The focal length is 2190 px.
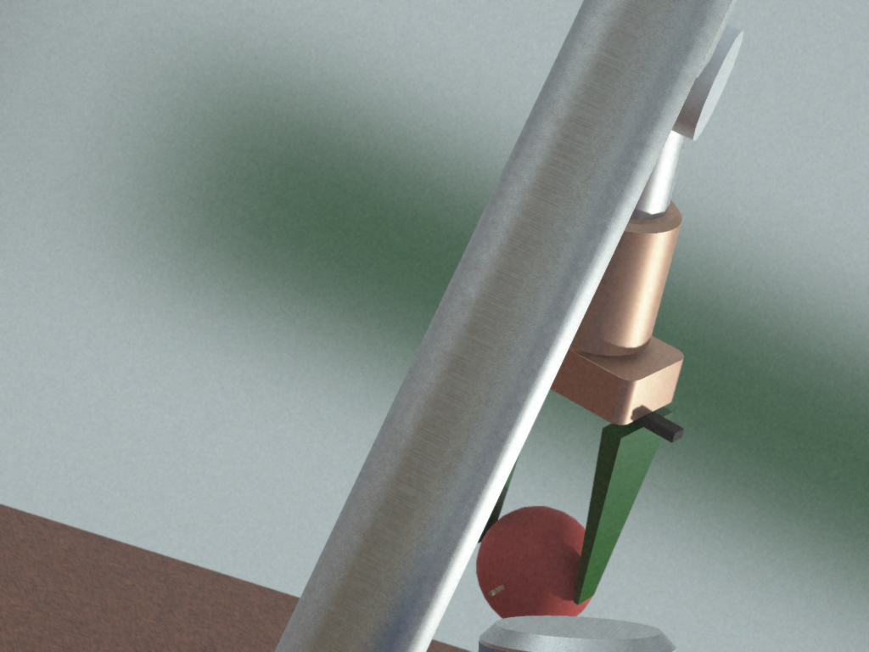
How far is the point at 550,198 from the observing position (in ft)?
2.107

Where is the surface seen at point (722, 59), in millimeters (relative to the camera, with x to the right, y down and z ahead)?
(126, -116, 956)

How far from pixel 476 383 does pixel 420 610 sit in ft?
0.225

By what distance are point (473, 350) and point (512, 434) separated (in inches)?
1.10

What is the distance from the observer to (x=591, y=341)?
3.351ft

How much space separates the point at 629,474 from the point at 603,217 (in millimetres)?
426

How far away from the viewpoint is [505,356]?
2.099 feet

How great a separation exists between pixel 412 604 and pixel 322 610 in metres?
0.026

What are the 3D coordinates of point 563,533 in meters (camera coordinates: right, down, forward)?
(0.064, 0.104, 1.097)

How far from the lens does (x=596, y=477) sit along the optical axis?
104.8 centimetres

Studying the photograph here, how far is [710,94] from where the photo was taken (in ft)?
3.168

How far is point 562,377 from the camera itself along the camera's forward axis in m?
1.037

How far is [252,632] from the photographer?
16.196 ft

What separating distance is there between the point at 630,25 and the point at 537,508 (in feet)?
1.644

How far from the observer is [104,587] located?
4.778 m

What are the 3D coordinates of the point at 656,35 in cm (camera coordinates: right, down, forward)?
(6.5, -8.6, 64.5)

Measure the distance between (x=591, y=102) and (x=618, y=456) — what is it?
413mm

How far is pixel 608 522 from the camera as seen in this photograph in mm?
1067
